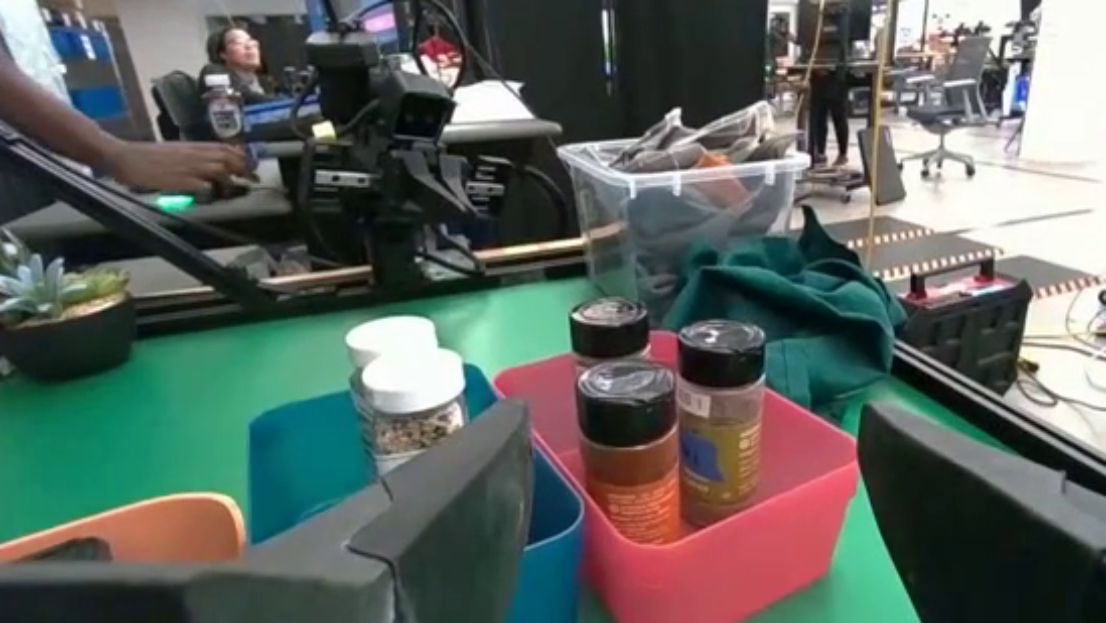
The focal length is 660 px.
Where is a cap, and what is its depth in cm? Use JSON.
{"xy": [623, 388], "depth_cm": 28.4}
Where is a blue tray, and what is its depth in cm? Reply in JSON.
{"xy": [311, 464], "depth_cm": 38.0}
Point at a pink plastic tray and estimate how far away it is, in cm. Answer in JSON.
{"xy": [685, 585], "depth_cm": 26.6}
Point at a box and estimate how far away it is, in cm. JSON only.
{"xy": [663, 210], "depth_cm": 55.9}
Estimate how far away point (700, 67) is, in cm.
259.1
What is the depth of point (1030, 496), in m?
0.069
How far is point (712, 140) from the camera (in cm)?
69.5
